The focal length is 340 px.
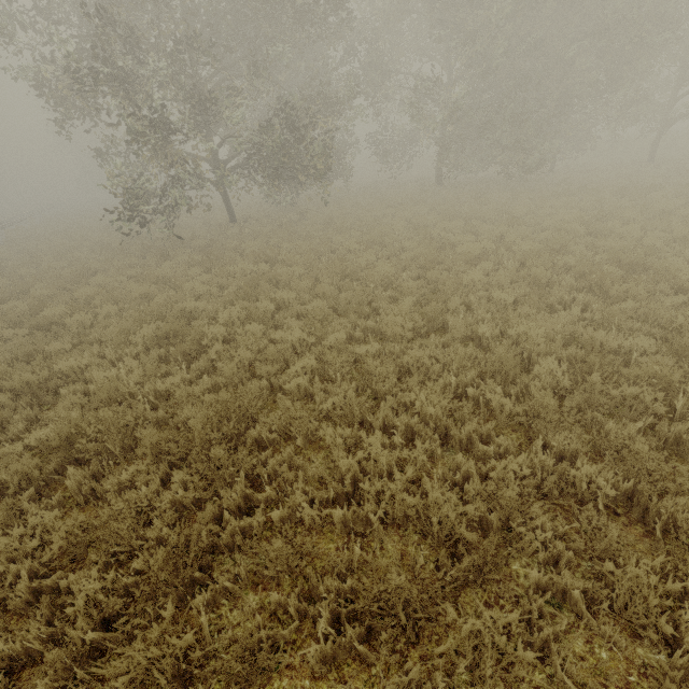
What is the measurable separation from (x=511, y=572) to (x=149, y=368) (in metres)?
6.05

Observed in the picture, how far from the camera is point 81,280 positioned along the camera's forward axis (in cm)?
1234

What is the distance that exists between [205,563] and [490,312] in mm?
6099

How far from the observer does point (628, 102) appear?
17.8 metres

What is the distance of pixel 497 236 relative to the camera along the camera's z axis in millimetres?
11414

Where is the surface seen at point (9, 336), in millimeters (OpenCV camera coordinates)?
(-8038, -194, 8258)

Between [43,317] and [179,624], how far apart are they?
29.7 feet

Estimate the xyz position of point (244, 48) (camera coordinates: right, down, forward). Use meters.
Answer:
(-4.89, -14.52, 16.92)

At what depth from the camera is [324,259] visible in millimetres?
11812

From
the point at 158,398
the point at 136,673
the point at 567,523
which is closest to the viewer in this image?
the point at 136,673

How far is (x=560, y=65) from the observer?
16.7 metres

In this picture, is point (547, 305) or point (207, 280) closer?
point (547, 305)

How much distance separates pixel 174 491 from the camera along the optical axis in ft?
13.1

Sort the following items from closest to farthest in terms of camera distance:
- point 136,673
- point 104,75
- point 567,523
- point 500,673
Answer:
point 136,673
point 500,673
point 567,523
point 104,75

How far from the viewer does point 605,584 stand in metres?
2.78

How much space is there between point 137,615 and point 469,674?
104 inches

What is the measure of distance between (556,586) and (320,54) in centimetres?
2493

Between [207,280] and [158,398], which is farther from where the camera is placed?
[207,280]

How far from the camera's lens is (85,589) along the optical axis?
2.94 meters

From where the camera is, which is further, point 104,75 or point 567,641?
point 104,75

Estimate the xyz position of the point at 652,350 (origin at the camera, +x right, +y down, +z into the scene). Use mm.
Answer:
(4665, 90, 5211)

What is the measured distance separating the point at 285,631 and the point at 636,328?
6858 millimetres
